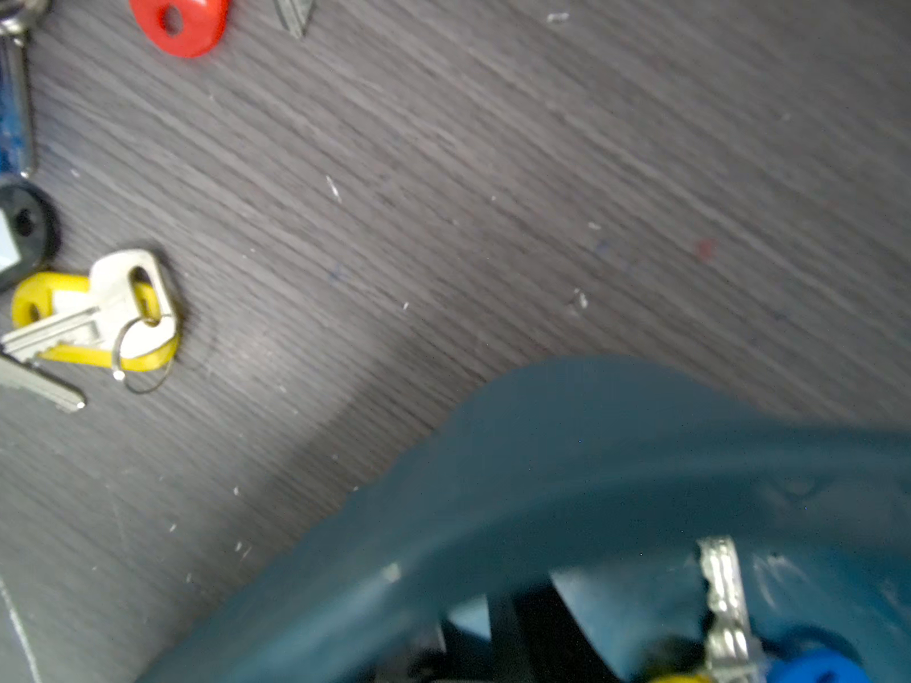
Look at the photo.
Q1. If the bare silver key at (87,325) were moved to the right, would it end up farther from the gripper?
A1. No.

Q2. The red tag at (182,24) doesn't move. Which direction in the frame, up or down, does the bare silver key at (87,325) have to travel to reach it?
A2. Up.

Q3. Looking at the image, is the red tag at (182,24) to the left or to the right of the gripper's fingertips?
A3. Left.

